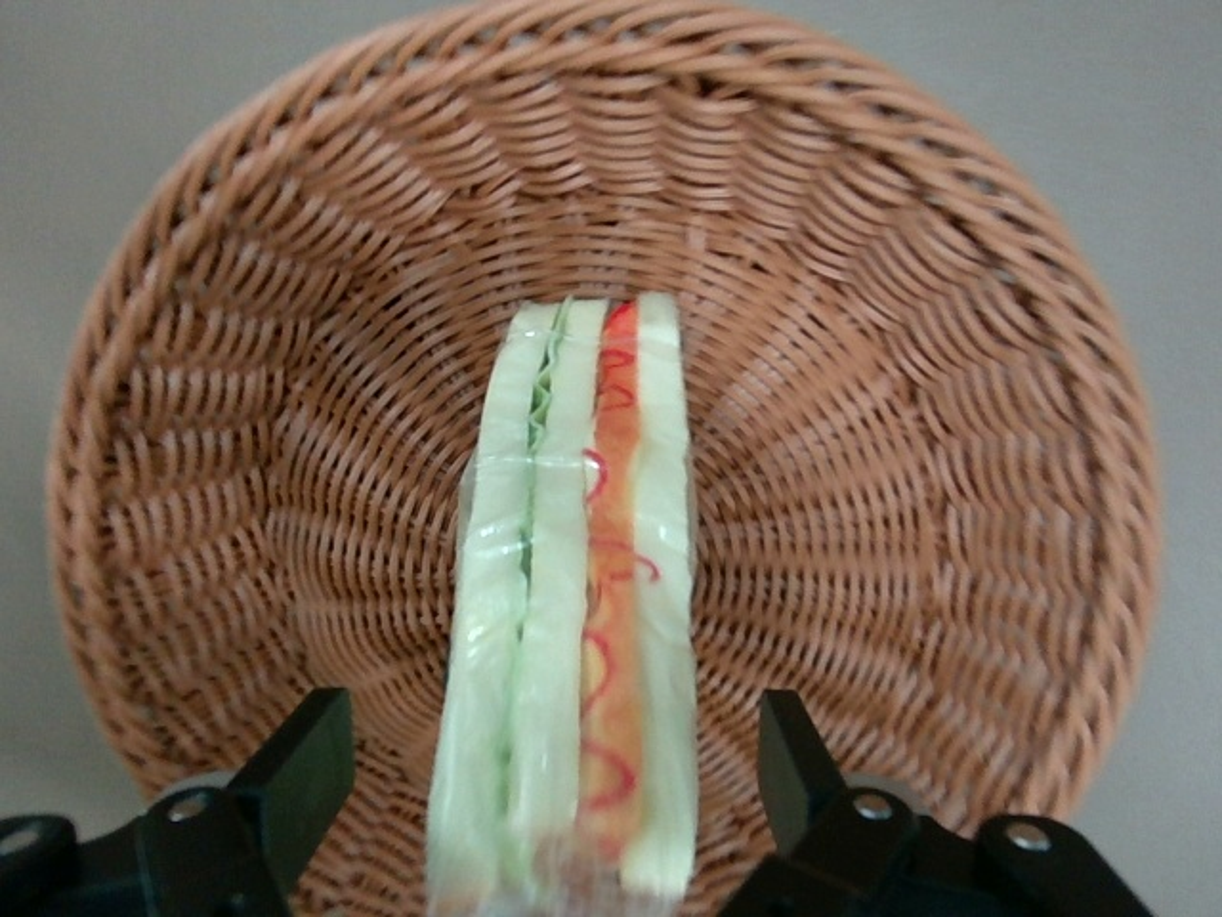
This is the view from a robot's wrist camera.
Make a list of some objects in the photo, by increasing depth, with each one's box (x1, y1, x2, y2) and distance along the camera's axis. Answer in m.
plastic-wrapped sandwich: [428, 294, 697, 915]; 0.131 m
brown wicker basket: [50, 0, 1159, 917]; 0.224 m

